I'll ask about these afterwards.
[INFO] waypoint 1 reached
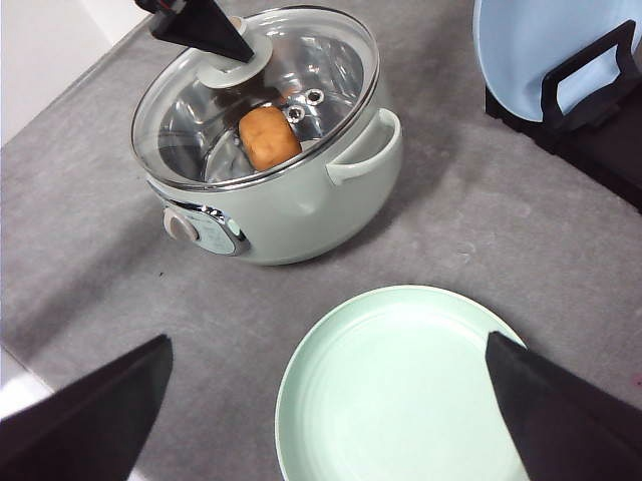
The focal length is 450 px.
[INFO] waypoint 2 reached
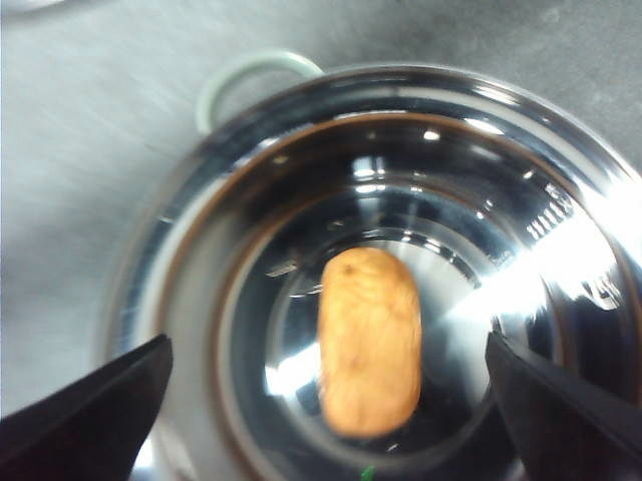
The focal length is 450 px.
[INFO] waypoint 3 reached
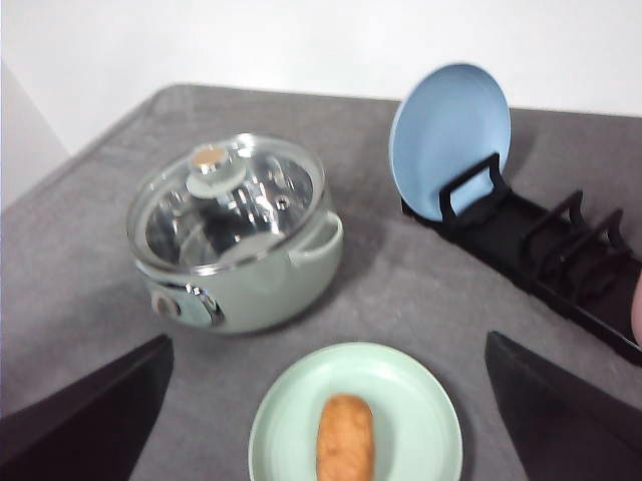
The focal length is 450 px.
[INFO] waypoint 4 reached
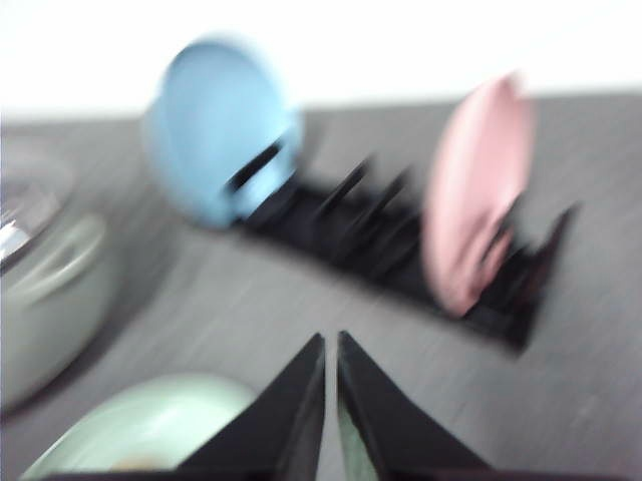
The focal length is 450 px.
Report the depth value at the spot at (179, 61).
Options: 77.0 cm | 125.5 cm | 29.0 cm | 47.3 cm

47.3 cm

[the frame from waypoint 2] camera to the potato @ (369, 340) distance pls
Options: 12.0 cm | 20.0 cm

20.0 cm

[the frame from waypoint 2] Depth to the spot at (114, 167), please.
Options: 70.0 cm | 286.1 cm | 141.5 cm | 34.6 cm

34.6 cm

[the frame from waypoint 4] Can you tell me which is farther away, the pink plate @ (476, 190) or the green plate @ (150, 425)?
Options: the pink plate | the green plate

the pink plate

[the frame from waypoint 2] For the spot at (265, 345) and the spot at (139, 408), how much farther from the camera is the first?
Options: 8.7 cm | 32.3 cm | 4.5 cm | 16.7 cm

16.7 cm

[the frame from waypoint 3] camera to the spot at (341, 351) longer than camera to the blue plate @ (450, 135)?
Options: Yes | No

No

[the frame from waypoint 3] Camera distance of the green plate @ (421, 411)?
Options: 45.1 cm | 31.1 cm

45.1 cm

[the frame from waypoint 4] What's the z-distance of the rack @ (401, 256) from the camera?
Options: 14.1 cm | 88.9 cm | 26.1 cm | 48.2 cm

48.2 cm

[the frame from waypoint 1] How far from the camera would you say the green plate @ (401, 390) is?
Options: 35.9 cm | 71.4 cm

35.9 cm

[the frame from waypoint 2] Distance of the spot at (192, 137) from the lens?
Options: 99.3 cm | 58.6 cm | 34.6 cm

34.6 cm

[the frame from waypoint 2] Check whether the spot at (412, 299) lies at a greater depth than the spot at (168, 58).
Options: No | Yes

No

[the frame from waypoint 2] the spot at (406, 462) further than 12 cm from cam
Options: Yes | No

Yes

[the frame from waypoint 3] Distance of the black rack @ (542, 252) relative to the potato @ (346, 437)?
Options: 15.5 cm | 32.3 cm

32.3 cm

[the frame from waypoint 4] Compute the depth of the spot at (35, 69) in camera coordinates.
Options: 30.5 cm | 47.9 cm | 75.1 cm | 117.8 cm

75.1 cm

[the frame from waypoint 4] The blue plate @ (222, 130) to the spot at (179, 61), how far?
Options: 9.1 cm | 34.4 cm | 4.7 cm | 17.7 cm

9.1 cm

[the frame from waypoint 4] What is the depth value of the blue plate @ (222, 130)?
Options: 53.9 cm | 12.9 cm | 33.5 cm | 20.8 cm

53.9 cm

